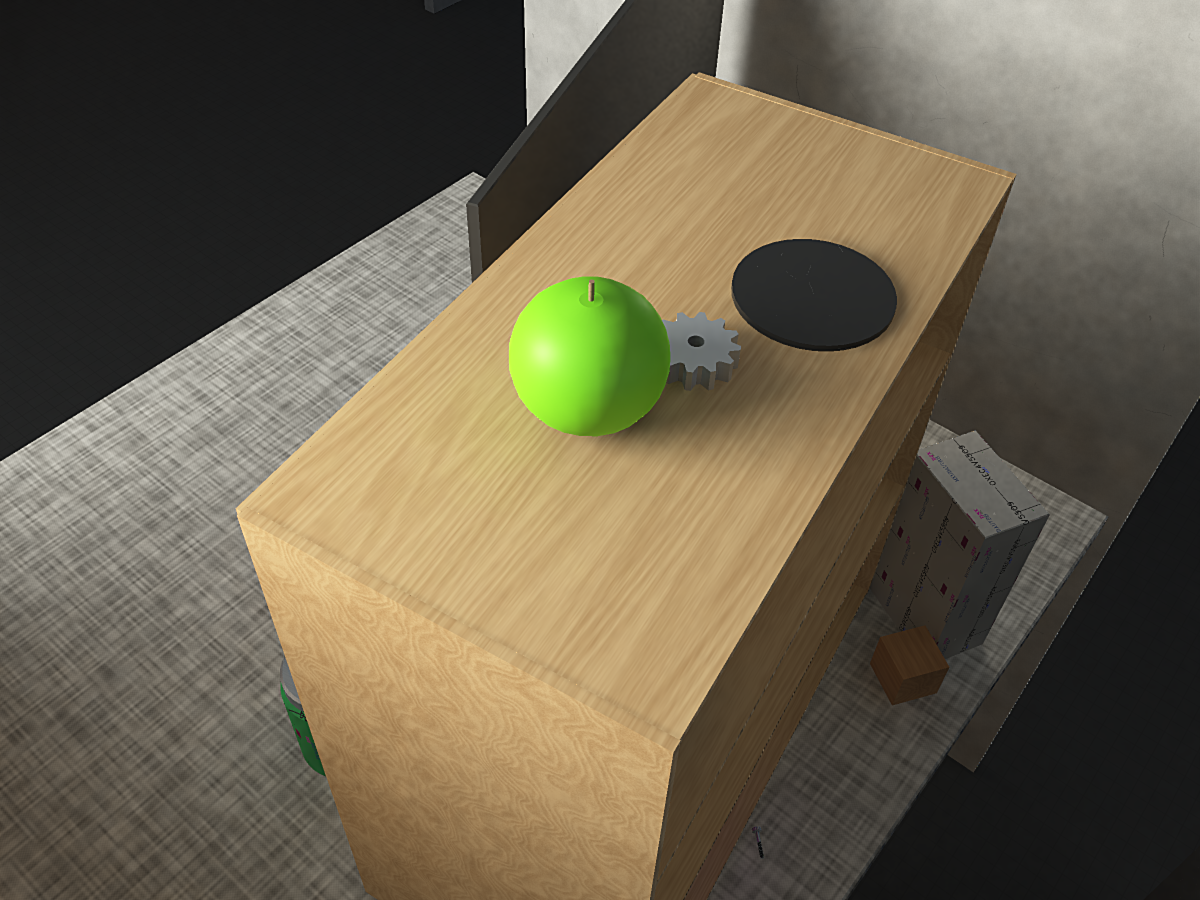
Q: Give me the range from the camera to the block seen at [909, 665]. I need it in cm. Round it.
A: 91 cm
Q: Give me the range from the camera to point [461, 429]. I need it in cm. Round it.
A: 53 cm
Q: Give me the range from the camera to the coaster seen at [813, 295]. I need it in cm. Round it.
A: 60 cm
